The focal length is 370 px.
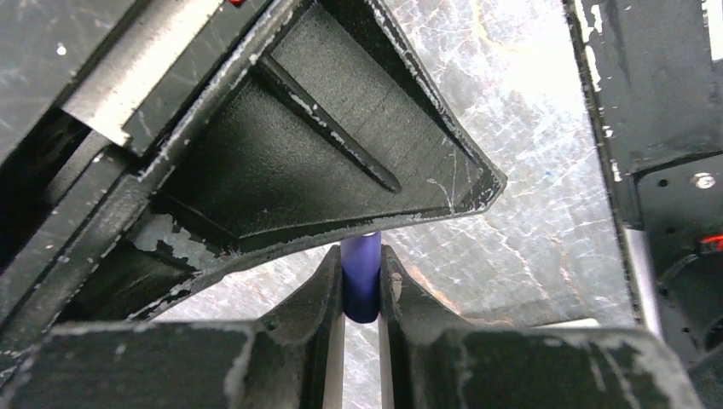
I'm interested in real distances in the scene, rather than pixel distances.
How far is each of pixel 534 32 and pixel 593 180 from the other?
0.377ft

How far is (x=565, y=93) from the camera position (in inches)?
9.64

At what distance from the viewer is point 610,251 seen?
0.292 metres

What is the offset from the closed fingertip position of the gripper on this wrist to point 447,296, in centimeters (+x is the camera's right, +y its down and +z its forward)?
(7.8, 6.9, 20.3)

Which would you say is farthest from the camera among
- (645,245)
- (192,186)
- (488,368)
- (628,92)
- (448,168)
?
(645,245)

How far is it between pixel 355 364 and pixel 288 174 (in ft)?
1.308

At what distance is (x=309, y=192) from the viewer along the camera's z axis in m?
0.088

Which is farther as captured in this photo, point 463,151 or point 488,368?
point 463,151

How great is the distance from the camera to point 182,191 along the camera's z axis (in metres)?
0.075

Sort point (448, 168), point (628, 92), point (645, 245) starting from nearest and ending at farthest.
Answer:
point (448, 168) → point (628, 92) → point (645, 245)

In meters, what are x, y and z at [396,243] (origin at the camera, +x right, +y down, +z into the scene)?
(0.026, 0.034, 0.336)

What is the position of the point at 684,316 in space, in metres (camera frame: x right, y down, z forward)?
(0.227, 0.080, 0.261)

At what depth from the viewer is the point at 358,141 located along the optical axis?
0.088 meters

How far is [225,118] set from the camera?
0.075 metres

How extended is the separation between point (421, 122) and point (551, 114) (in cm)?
19.9

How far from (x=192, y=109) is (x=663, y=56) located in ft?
0.898

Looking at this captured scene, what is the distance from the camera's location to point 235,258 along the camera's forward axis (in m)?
0.082

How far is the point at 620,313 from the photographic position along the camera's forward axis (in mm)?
317

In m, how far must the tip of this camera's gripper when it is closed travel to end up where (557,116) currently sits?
0.187

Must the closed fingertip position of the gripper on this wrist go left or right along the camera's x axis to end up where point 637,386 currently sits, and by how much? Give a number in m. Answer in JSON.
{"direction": "right", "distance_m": 0.025}

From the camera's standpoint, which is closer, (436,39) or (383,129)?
(383,129)

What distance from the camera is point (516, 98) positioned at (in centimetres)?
25.4

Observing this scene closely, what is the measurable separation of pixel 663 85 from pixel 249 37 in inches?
10.58

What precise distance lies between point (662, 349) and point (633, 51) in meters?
0.257

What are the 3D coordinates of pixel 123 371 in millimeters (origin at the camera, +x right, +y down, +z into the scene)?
(-22, 15, 32)

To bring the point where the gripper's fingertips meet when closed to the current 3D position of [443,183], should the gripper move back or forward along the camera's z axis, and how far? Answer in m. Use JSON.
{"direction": "back", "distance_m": 0.046}

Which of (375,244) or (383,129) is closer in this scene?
(383,129)
